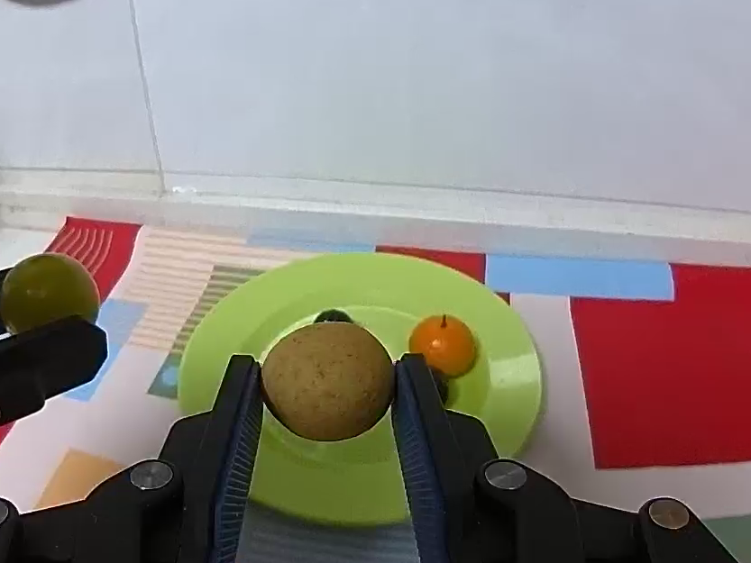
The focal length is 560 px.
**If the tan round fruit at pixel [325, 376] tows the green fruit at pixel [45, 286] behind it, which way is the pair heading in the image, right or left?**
right

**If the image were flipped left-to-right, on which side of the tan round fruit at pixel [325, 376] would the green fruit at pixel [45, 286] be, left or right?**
right

